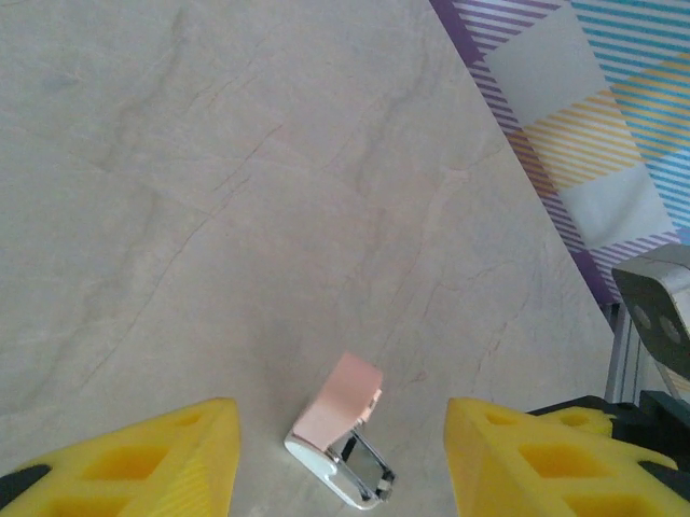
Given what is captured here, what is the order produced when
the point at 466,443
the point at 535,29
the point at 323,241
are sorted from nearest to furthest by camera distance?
the point at 466,443
the point at 323,241
the point at 535,29

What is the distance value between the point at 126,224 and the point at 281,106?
10.9cm

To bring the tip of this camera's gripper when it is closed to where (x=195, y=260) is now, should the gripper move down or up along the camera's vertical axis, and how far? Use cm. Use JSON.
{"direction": "up", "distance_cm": 3.5}

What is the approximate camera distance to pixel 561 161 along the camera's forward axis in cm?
46.5

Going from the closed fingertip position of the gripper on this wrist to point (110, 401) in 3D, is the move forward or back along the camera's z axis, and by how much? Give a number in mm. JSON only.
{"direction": "forward", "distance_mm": 58}

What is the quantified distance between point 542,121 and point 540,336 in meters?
0.235

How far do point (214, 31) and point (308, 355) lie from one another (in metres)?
0.170

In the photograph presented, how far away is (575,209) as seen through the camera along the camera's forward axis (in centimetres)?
49.1

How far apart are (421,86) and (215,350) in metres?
0.254

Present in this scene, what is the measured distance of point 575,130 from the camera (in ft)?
1.439

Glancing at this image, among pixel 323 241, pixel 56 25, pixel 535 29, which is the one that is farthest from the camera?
pixel 535 29

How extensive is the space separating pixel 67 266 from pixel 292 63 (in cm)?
16.5

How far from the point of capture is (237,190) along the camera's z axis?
0.202 m

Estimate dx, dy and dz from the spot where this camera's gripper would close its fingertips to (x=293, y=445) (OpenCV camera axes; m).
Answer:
(-0.020, 0.044, 0.086)

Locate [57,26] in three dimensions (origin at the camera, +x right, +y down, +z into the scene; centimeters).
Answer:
(-11.1, -9.2, 16.5)

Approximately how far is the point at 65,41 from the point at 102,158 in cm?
4.9

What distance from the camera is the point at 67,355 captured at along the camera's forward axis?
0.145 meters

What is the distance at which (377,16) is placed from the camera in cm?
30.9

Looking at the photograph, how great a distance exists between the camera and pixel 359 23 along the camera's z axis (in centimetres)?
29.2

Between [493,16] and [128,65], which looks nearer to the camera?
[128,65]

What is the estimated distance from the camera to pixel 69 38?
16.7cm

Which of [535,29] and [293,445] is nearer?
[293,445]

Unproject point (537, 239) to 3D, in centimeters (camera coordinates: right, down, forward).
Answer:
(18.8, -1.9, 40.0)

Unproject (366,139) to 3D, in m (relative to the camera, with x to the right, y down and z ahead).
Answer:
(0.017, -0.077, 0.270)

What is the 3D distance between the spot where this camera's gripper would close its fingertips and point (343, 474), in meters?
0.116

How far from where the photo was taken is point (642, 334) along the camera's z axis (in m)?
0.164

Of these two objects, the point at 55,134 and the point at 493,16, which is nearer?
the point at 55,134
